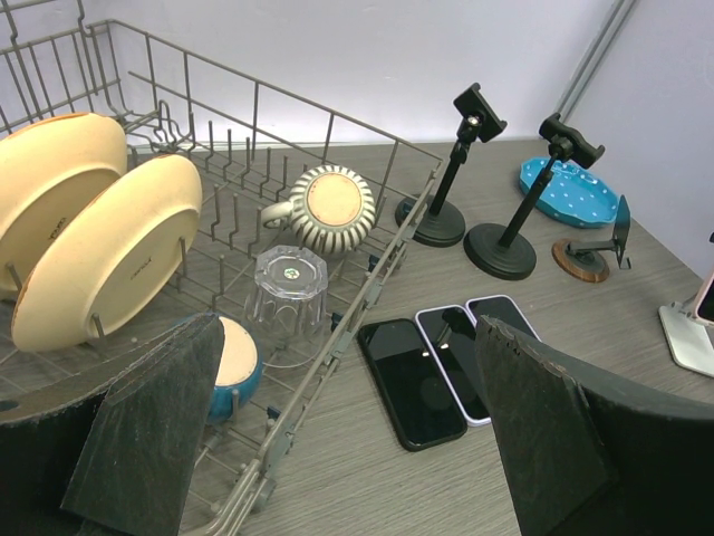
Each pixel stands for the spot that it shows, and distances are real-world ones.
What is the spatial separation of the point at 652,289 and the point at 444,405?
452mm

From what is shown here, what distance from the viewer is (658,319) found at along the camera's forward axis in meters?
0.641

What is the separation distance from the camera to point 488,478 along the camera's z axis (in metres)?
0.424

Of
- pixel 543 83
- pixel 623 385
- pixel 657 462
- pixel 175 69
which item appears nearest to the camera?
pixel 657 462

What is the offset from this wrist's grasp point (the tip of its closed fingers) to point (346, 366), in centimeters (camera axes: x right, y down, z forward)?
(-0.9, 8.7, 32.8)

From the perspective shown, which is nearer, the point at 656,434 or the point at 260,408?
the point at 656,434

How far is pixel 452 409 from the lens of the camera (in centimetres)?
45.7

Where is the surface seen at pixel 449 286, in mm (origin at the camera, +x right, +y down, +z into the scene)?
(124, 22, 597)

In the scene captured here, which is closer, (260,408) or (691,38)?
(260,408)

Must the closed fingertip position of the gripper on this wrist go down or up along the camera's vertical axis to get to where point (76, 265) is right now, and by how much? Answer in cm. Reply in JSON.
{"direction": "up", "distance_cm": 2.2}

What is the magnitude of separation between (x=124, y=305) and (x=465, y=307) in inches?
15.32

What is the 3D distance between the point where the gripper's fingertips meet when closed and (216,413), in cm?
21.7

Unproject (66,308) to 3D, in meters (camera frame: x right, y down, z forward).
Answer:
(-0.197, 0.026, 0.293)

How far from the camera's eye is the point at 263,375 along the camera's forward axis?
0.443 m

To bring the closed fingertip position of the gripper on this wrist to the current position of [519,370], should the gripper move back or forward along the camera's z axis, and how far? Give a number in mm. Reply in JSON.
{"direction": "back", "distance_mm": 38}

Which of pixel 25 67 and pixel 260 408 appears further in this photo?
pixel 25 67

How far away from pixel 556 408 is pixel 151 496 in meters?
0.091

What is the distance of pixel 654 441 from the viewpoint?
61mm

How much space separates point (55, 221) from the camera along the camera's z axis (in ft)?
1.175

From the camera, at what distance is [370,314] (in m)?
0.536

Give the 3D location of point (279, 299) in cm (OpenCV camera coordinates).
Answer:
(-6.5, 2.4, 36.5)

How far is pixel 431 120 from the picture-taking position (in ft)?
2.864

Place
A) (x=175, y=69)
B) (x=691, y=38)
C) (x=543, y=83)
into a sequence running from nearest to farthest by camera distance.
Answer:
(x=175, y=69) < (x=691, y=38) < (x=543, y=83)

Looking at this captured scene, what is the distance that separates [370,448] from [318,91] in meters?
0.576

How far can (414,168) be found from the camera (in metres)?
0.786

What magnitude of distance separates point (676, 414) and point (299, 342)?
36.2 cm

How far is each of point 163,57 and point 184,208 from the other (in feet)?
1.270
